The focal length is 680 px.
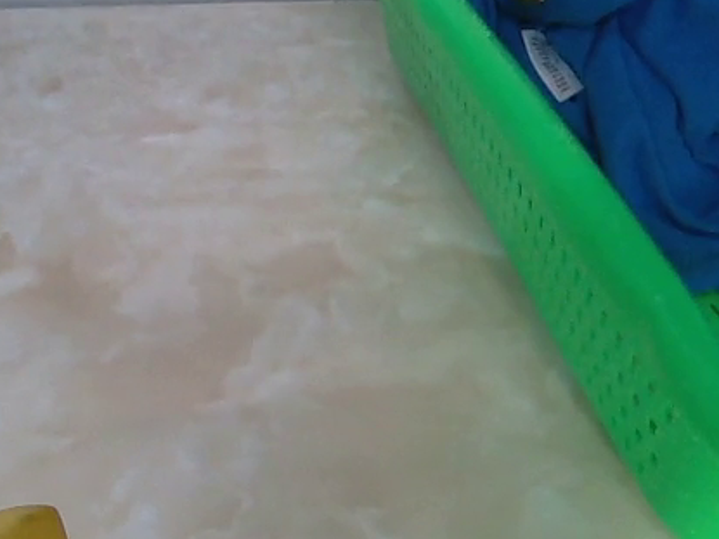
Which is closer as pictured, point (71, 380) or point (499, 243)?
point (71, 380)

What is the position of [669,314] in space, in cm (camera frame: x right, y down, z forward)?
(5.3, 0.8, 11.4)

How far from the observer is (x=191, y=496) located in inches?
7.66

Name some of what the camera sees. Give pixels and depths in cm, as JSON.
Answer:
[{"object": "crumpled blue garment", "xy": [716, 120], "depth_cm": 24.2}]

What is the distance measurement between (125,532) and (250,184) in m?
0.15

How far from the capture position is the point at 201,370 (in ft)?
0.74

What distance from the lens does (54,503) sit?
0.634 ft

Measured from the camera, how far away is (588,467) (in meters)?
0.20

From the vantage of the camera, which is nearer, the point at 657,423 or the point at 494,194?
the point at 657,423

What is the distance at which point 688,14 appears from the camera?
0.822ft

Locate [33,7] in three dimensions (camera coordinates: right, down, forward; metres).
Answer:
(-0.183, -0.147, 0.395)

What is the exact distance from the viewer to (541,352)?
0.23 metres

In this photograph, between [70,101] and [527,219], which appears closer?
[527,219]

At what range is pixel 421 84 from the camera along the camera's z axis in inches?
11.80

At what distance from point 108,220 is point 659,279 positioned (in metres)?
0.22

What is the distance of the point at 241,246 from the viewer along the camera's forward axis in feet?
0.86

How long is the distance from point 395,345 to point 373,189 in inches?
3.24

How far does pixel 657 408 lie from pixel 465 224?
0.13 meters
